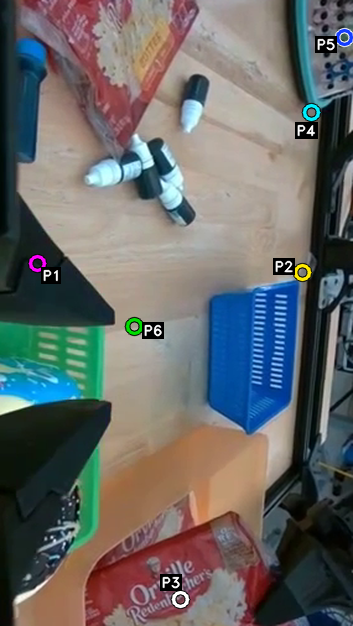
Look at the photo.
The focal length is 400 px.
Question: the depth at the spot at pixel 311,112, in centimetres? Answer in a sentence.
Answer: I'd say 56.7cm.

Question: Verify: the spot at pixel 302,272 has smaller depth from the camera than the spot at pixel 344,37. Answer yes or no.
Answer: no

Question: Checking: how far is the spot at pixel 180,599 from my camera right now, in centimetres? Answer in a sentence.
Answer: I'd estimate 29.3cm.

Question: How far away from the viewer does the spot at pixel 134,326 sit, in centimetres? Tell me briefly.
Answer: 33.7cm, roughly.

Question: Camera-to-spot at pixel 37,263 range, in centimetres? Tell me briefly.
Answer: Estimated at 6.4cm.

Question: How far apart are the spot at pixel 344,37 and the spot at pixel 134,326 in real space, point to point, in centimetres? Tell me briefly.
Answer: Roughly 42.7cm.

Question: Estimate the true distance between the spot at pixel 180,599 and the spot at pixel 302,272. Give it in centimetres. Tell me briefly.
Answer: Estimated: 46.6cm.

